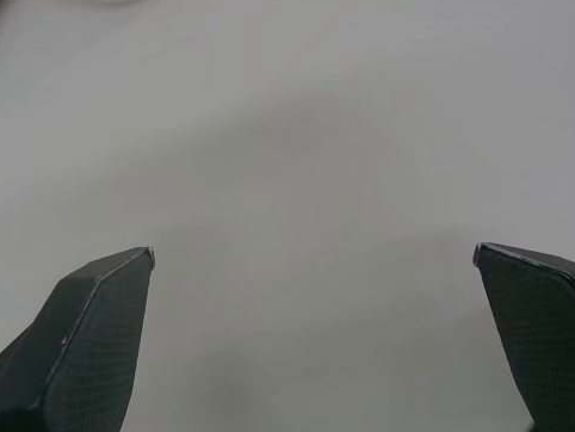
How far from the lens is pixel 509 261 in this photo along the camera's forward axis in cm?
9.1

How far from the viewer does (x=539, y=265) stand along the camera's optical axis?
0.267ft

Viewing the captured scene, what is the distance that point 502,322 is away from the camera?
3.62 inches

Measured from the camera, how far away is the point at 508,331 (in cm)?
9.0

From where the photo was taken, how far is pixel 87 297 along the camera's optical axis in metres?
0.07

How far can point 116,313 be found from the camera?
0.250 feet

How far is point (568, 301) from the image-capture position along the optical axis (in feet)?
0.24

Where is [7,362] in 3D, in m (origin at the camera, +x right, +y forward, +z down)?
(-0.036, 0.058, 0.019)

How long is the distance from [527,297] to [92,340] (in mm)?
72

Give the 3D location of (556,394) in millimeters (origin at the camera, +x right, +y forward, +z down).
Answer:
(42, 75, 28)

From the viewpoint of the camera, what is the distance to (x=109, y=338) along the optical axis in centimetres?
7.2

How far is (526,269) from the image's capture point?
8.4 cm

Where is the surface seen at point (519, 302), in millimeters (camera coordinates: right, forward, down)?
(41, 86, 16)
